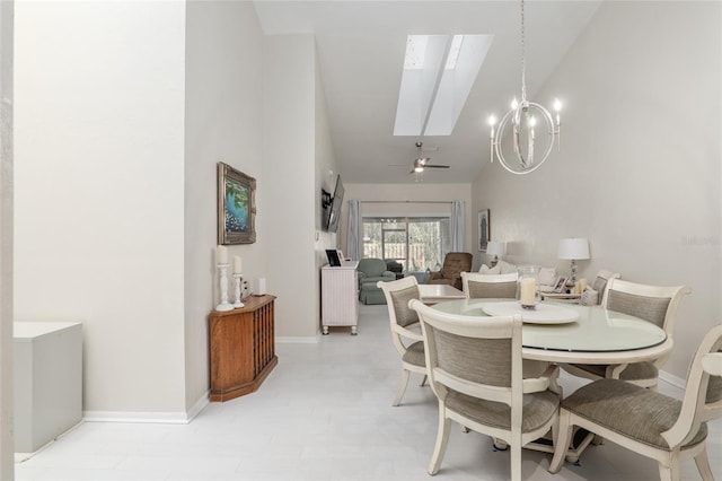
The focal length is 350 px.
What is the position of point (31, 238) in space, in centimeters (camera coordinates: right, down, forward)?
(-217, -1, 229)

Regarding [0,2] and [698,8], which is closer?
[0,2]

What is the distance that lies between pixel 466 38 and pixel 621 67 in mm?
2146

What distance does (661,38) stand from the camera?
3158 millimetres

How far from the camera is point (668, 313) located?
208 centimetres

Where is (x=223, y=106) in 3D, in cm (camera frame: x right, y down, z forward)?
(-117, -114, 296)

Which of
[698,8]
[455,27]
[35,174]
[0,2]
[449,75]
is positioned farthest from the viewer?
[449,75]

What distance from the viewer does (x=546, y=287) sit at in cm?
463

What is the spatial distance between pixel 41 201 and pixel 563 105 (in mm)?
5738

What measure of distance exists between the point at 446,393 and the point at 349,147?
19.3ft

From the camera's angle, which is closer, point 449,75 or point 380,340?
point 380,340

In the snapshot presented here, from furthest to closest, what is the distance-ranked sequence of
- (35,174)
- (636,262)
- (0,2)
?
(636,262) > (35,174) > (0,2)

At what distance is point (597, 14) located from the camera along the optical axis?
158 inches

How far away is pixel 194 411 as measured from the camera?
93.7 inches

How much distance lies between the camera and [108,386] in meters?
2.30

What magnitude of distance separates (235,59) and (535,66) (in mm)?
4046

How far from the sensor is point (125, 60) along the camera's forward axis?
7.60 ft

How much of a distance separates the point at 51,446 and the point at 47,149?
6.02ft

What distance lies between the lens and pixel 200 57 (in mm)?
2533

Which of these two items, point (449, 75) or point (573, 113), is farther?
point (449, 75)

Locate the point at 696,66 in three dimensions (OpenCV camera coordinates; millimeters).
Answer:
(2749, -1428, 2846)

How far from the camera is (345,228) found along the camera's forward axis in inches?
341

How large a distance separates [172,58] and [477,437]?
3117 mm
